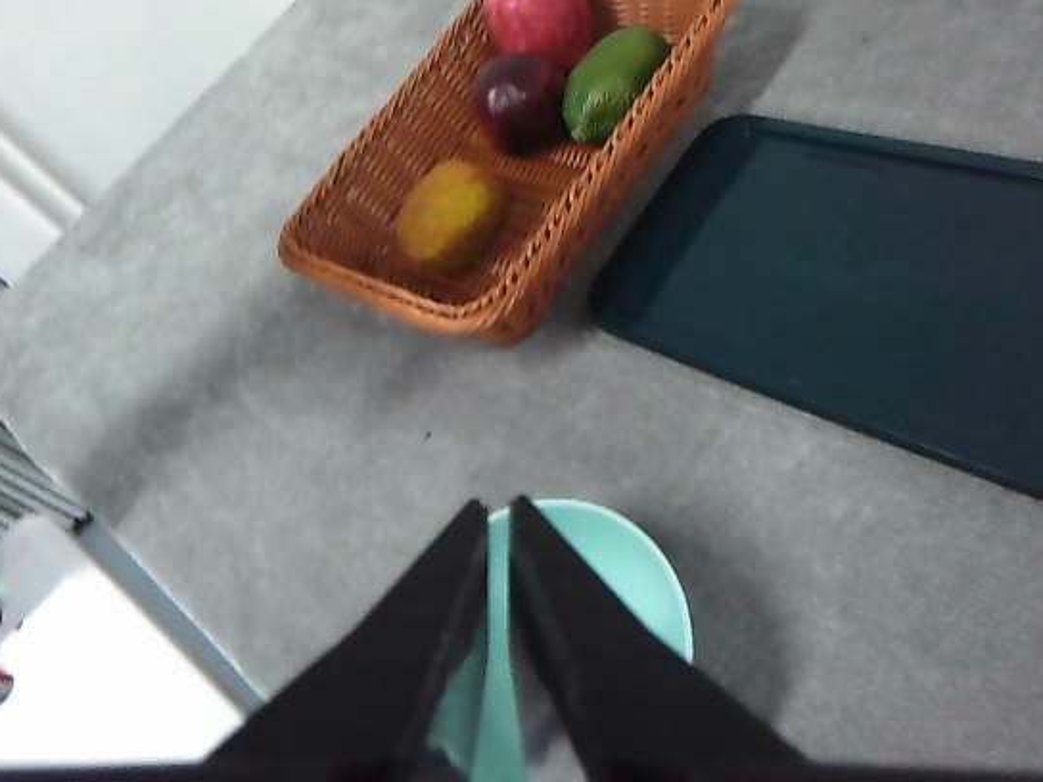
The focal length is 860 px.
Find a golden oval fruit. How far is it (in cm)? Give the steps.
Pixel: (451, 215)
Opposite edges: (402, 201), (493, 238)
Apparent size = √((493 − 402)² + (238 − 201)²) = 98 px
Real size ≈ 6.0 cm
Distance = focal length × real size / apparent size = 860 × 6.0 / 98 = 52.7 cm
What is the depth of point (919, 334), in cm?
39.2
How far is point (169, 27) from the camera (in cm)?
146.9
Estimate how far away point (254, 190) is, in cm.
69.4
